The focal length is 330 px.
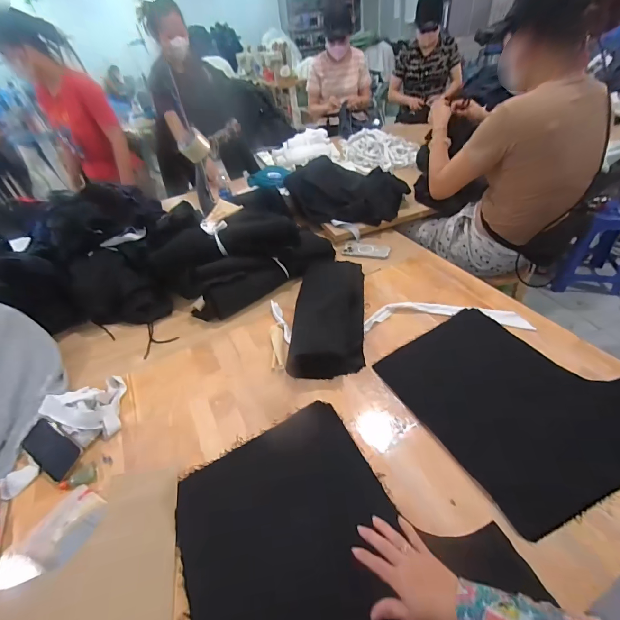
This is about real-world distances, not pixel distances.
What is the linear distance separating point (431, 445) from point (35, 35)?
216.9 centimetres

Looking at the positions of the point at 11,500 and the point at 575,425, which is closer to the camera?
the point at 575,425

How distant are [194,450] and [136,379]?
0.875ft

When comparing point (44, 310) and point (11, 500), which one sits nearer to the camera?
point (11, 500)

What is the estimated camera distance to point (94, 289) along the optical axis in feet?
3.289

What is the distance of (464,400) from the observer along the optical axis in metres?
0.702

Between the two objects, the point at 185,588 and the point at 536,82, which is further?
the point at 536,82

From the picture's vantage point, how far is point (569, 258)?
69.81 inches

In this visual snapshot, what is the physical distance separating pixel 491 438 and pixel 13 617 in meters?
0.827

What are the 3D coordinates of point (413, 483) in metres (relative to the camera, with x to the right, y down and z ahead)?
(0.179, 0.301, 0.557)

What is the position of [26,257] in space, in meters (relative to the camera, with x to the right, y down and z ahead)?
(-0.804, -0.147, 0.940)

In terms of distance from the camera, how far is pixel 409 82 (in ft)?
7.392

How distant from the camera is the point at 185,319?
0.975m

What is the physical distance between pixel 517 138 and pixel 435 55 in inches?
70.13

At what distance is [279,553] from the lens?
20.40 inches

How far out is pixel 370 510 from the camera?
0.542 meters

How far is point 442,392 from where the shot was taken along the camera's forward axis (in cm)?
74.3

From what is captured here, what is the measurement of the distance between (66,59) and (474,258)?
2016mm

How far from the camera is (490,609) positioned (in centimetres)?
35.6

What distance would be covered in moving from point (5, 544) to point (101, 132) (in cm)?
174.2

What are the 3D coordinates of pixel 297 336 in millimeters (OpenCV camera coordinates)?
(-28, 66, 778)

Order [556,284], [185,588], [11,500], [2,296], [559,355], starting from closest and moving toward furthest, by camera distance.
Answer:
[185,588] → [11,500] → [559,355] → [2,296] → [556,284]

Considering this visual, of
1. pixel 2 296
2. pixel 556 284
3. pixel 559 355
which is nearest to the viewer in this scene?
pixel 559 355
